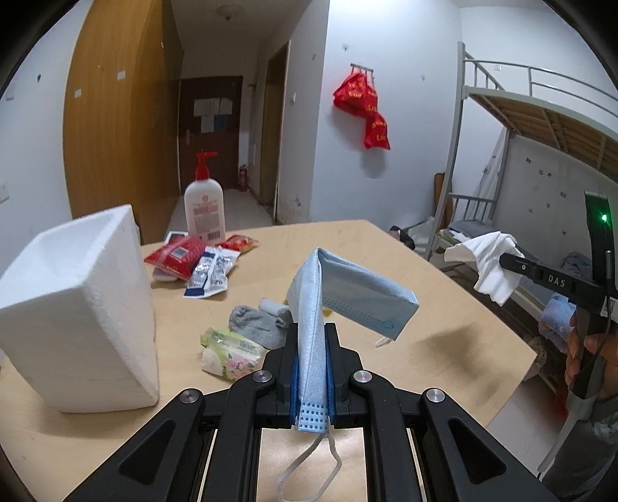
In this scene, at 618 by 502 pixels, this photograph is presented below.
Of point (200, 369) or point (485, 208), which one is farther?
point (485, 208)

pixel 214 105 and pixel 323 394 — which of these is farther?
pixel 214 105

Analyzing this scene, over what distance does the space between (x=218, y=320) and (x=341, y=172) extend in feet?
5.28

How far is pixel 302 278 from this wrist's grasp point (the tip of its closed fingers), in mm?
30

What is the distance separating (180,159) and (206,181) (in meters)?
3.77

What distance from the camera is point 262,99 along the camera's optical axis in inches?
99.19

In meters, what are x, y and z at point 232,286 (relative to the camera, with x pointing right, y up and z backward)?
(-0.126, -0.029, -0.373)

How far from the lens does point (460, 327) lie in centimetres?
32.1

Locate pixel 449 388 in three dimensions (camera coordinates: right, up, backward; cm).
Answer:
(16.9, -14.6, -22.8)

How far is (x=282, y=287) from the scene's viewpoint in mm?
383

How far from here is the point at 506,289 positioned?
0.20 m

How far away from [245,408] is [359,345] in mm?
248

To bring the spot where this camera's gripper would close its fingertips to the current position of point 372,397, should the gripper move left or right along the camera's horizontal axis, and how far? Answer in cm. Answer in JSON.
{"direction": "right", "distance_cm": 2.0}

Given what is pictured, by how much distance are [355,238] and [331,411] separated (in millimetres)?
528

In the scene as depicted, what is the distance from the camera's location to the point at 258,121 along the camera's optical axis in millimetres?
2776

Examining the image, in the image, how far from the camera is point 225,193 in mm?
3589

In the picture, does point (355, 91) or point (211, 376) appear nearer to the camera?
point (211, 376)

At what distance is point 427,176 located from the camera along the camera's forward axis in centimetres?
201.4

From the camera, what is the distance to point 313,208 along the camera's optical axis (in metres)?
1.74

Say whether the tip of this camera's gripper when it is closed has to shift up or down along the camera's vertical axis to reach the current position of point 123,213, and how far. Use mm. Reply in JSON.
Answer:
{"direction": "up", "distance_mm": 97}

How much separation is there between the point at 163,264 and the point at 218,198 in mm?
175

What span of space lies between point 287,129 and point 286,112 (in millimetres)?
181

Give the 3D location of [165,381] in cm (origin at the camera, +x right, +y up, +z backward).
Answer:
(-16.3, -12.7, -21.0)

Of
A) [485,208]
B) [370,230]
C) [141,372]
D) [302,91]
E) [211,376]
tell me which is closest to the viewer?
[141,372]

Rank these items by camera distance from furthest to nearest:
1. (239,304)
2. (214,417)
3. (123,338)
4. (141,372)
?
1. (239,304)
2. (141,372)
3. (123,338)
4. (214,417)

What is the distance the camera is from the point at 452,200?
1.96m

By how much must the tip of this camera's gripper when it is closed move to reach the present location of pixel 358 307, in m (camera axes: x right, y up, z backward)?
(0.031, 0.010, -0.019)
